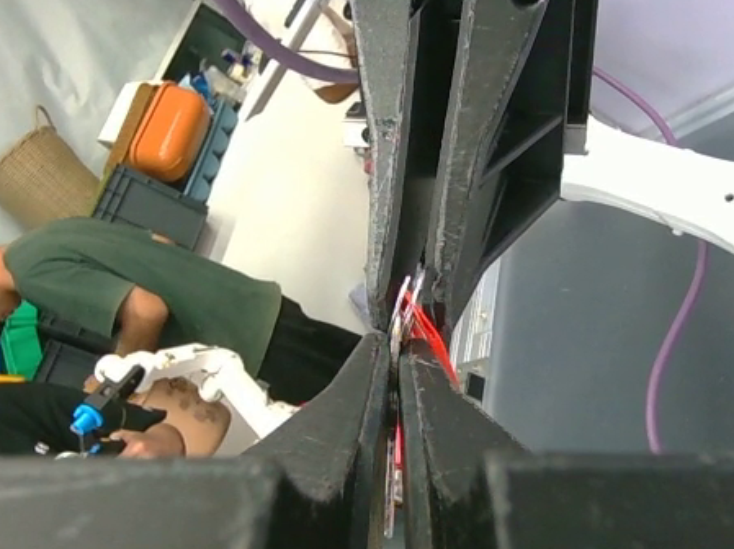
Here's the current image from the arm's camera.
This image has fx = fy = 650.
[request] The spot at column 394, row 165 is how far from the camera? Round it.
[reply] 15 centimeters
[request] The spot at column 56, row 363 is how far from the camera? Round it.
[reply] 191 centimeters
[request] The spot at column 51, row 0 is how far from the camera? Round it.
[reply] 251 centimeters
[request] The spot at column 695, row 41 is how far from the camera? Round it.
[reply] 62 centimeters
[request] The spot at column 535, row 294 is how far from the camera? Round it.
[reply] 80 centimeters
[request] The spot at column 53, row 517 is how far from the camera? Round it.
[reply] 3 centimeters
